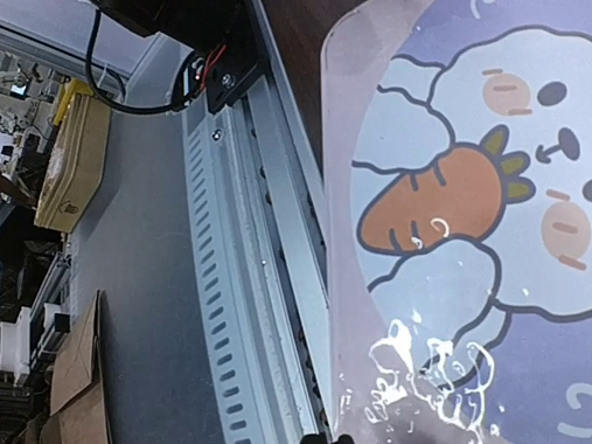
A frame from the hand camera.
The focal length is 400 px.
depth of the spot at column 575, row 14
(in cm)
~8.9 cm
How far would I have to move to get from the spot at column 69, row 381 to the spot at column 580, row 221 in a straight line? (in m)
~0.556 m
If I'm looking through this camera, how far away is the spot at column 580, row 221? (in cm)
~8.1 cm
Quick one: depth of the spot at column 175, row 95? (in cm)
~41.1 cm
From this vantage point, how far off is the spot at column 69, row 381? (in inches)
~17.2 in
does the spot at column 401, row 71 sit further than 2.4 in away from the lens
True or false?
True
